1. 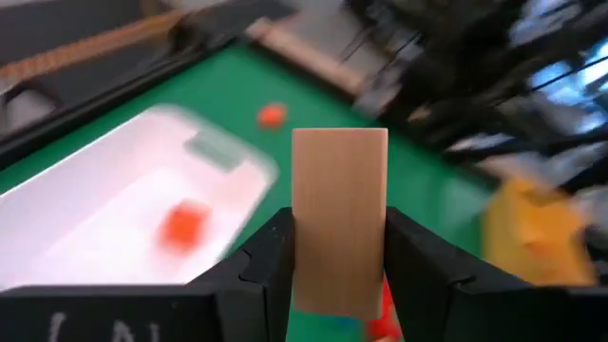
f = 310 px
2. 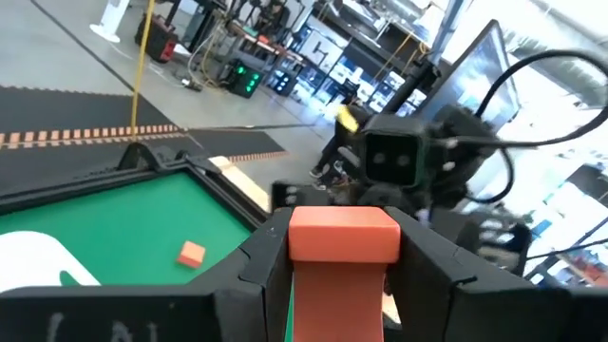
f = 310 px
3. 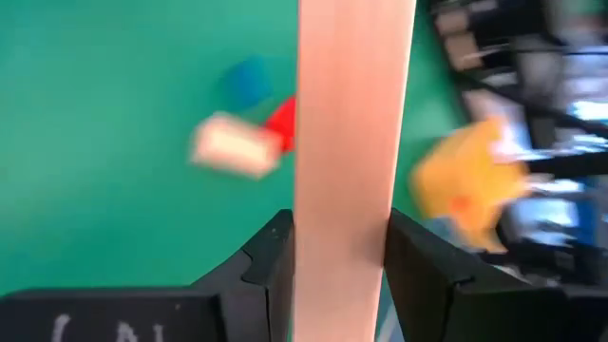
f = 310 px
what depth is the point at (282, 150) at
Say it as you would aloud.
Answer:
two hundred seventy-three millimetres
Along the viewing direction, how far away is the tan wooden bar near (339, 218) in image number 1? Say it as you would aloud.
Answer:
ninety-four millimetres
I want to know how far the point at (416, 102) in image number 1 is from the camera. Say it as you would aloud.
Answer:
five hundred ninety-four millimetres
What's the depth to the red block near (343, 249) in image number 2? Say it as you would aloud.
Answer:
eighty-one millimetres
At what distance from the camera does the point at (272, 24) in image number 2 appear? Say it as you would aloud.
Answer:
four thousand four hundred five millimetres
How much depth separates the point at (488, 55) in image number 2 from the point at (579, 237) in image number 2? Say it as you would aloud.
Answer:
two thousand nine hundred eight millimetres
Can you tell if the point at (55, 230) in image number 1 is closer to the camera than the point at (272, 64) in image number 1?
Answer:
yep
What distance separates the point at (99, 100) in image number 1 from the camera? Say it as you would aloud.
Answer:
three hundred fifty-five millimetres
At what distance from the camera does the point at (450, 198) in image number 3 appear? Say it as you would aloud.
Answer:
three hundred eighty-four millimetres
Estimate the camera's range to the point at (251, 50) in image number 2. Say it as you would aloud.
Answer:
four thousand three hundred sixty-nine millimetres
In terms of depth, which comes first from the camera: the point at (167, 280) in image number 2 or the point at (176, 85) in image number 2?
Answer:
the point at (167, 280) in image number 2
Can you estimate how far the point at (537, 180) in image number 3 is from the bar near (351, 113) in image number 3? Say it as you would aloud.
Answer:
six hundred fifteen millimetres
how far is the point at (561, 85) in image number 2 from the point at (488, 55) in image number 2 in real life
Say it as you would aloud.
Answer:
three thousand eight hundred twenty-one millimetres
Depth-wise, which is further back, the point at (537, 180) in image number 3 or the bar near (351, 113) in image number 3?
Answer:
the point at (537, 180) in image number 3
